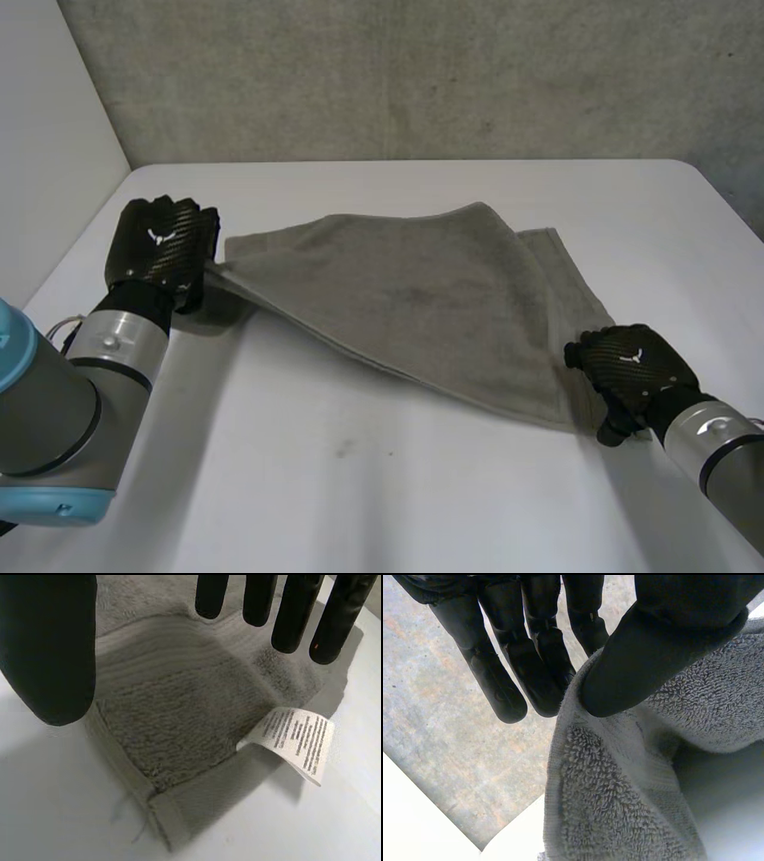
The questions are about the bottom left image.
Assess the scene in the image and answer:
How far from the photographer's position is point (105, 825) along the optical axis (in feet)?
0.383

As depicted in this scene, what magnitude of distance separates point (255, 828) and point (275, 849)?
0.48 inches

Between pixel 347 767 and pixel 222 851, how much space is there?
0.114 m

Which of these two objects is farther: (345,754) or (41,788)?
(345,754)

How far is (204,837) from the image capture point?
0.129m

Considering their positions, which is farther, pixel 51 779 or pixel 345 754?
pixel 345 754

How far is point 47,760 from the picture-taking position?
0.123 m

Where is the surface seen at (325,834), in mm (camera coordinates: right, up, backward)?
(67, -58, -156)

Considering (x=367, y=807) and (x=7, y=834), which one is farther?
(x=367, y=807)

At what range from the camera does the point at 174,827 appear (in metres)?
0.127

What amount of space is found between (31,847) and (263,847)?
0.292 ft

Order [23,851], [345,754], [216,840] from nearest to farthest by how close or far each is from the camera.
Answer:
[23,851]
[216,840]
[345,754]

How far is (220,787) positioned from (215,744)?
23mm

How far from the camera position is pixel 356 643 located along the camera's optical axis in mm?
386

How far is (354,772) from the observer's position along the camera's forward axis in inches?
7.80

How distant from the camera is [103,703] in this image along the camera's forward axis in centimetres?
14.8

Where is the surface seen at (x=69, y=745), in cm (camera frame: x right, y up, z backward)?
(-4.8, -1.1, -12.9)

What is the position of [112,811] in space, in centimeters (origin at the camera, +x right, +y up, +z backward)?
(-2.9, -3.4, -12.1)

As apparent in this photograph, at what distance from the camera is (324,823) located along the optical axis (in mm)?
160

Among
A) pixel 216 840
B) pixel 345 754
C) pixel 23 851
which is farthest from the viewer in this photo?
pixel 345 754

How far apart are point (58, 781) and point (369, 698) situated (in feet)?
0.897

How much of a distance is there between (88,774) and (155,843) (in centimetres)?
3.6

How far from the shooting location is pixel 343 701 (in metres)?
0.253
